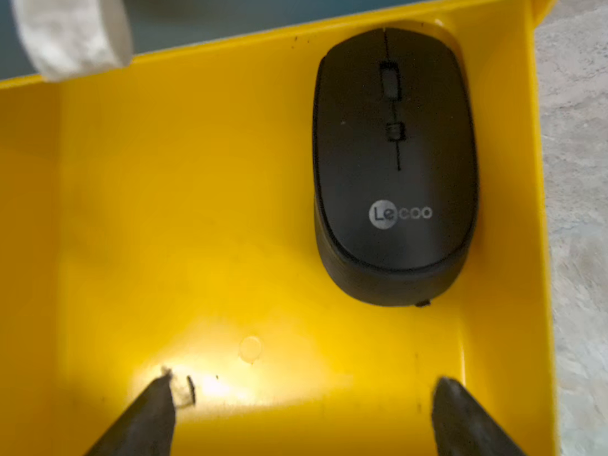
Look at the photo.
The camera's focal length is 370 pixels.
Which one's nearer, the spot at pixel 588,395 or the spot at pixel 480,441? The spot at pixel 480,441.
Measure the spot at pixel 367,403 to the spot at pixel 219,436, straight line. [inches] Approx. 2.6 in.
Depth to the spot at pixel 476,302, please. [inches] Approx. 5.8 in.
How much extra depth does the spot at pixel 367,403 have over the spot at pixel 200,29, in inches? Approx. 3.4 in.
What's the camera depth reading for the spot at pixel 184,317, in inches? Approx. 7.0 in.
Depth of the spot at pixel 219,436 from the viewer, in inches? Approx. 7.0 in.
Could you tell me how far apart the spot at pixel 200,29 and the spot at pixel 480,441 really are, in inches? Approx. 3.9 in.
